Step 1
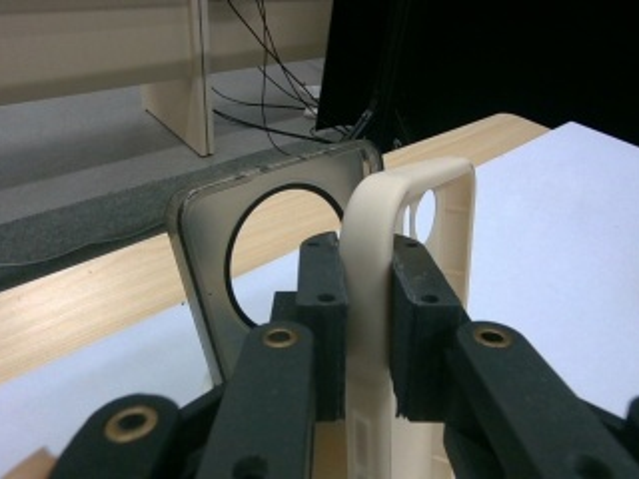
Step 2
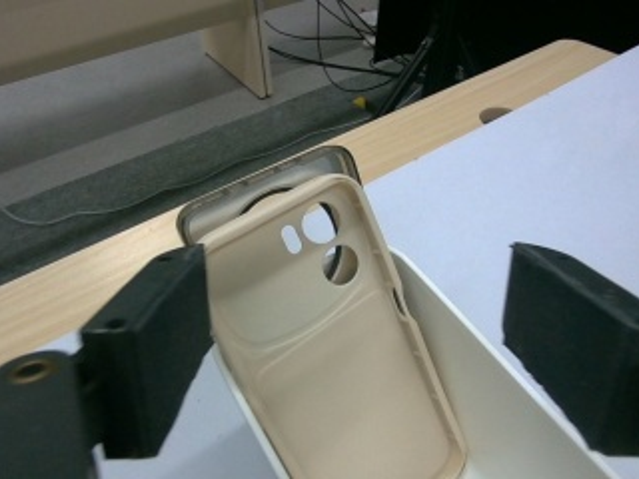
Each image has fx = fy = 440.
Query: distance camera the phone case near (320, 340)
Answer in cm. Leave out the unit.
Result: 18.9
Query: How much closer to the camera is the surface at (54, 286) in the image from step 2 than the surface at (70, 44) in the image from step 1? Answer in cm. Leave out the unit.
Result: 92.5
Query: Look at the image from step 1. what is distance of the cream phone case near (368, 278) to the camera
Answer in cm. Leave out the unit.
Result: 9.2
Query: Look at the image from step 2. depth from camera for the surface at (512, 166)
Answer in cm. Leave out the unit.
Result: 40.0
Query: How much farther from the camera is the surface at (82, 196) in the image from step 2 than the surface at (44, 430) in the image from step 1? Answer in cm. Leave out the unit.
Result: 121.1
